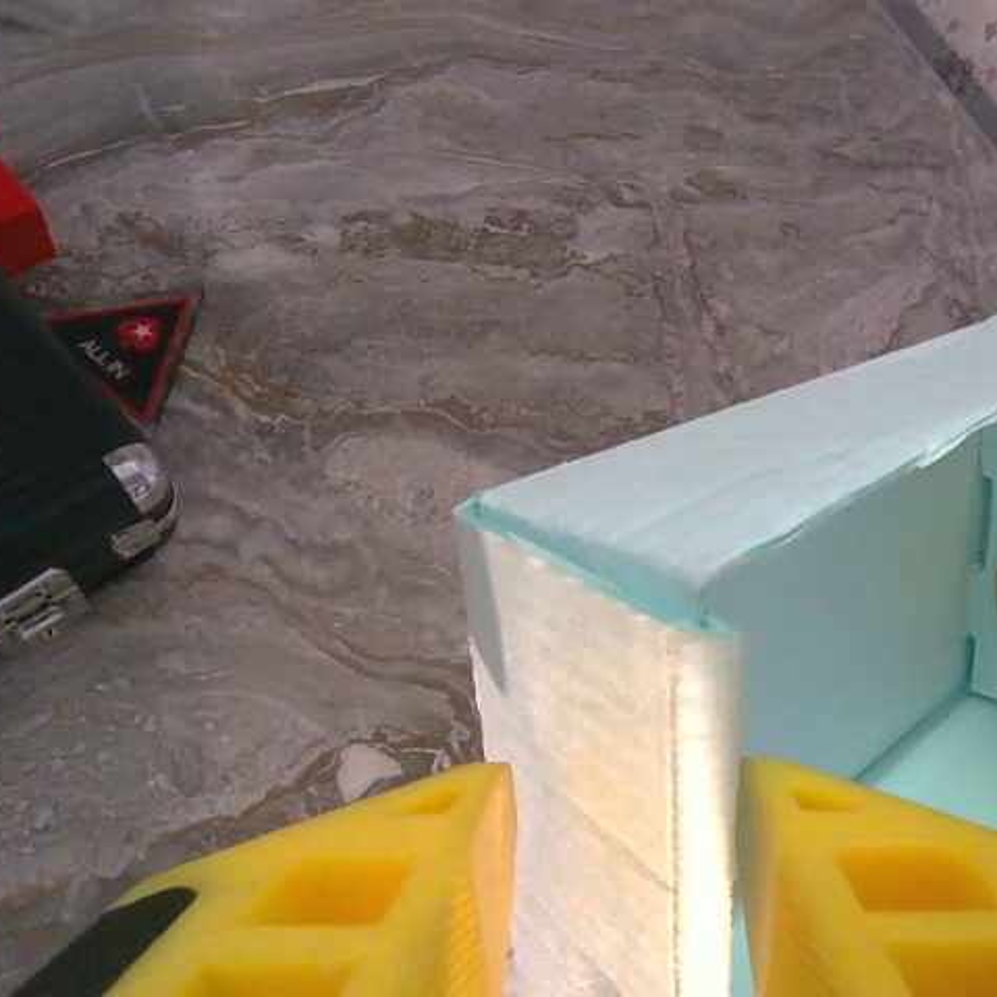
Query: How far is the paper box at x=852, y=470 beyond where the jaws currently end, along the gripper axis? In millimetres, please.
Result: approx. 16 millimeters
Query: Which way should you move, and how far in each direction, so you point directly at the paper box at x=852, y=470? In millimetres, please.
Result: 26 millimeters to the right, 35 millimeters up
